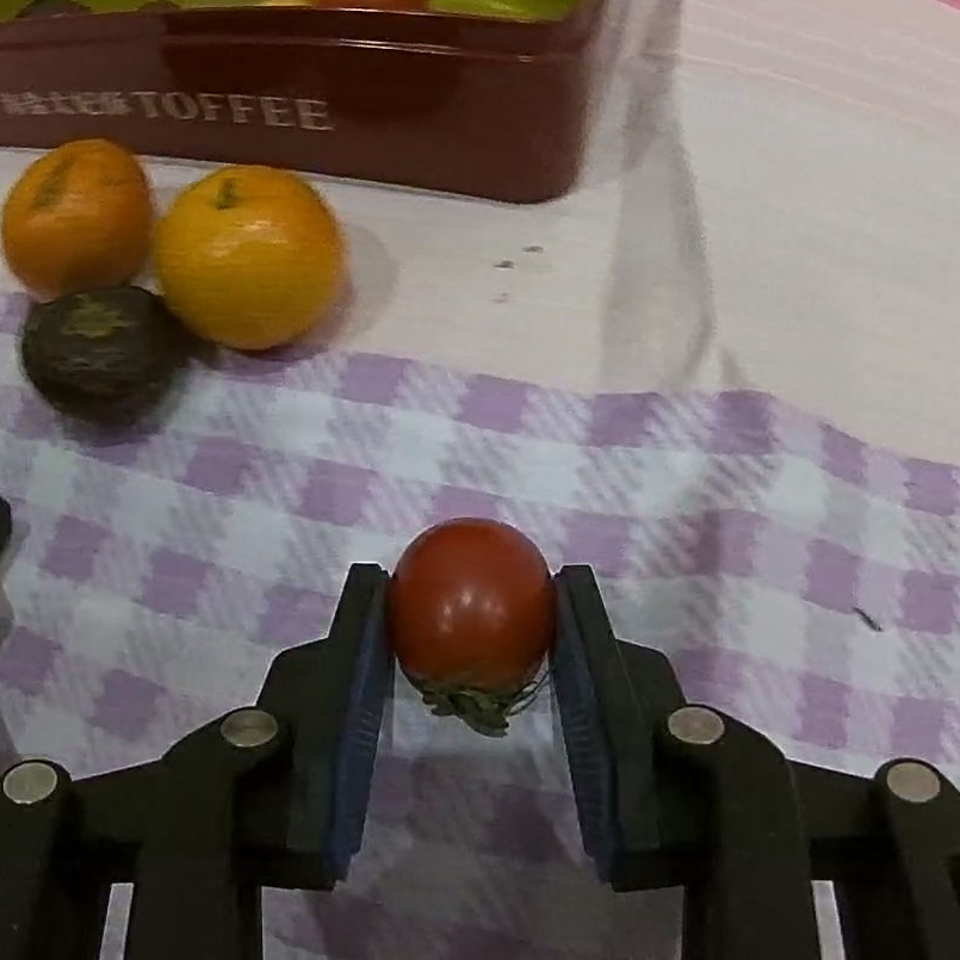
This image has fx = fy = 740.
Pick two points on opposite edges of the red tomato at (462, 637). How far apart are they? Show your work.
Real size ≈ 3.3 cm
Endpoints: (437, 714), (501, 522)
Size in pixels = sqrt((501 - 437)^2 + (714 - 522)^2) = 202 px
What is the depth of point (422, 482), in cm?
14.4
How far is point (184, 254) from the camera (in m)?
0.141
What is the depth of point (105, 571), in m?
0.136
